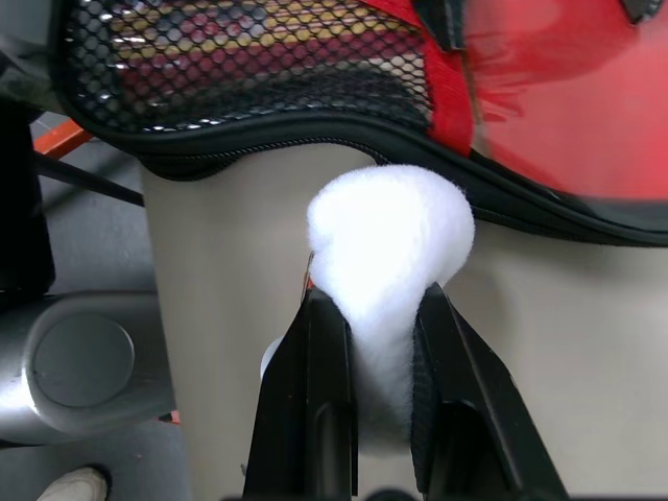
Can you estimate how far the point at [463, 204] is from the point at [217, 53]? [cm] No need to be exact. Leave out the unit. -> 9
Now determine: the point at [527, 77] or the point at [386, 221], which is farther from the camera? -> point at [527, 77]
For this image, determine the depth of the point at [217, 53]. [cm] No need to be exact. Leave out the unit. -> 13
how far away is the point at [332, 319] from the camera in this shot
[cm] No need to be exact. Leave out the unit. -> 7
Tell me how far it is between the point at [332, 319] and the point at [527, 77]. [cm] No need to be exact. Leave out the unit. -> 10
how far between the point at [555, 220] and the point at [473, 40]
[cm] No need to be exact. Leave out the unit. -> 6
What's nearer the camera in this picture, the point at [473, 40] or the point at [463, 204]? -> point at [463, 204]
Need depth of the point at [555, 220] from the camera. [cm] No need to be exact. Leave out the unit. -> 12
